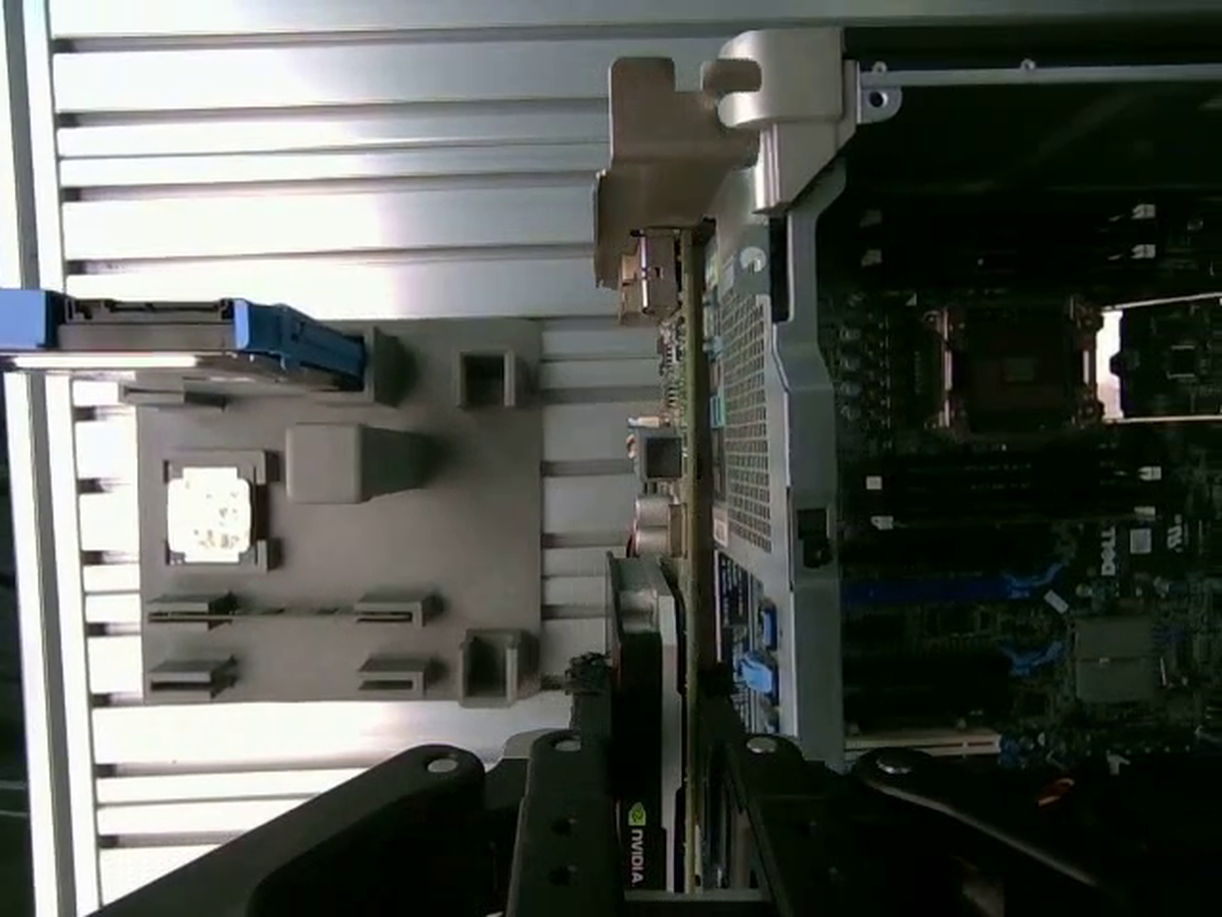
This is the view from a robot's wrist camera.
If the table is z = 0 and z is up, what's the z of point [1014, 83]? Around 0.151 meters.
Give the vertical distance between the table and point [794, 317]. Around 0.142 meters.
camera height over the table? Around 0.406 meters.
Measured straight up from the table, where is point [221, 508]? Around 0.023 meters.
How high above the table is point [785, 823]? Around 0.321 meters.
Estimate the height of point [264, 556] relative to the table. Around 0.019 meters.
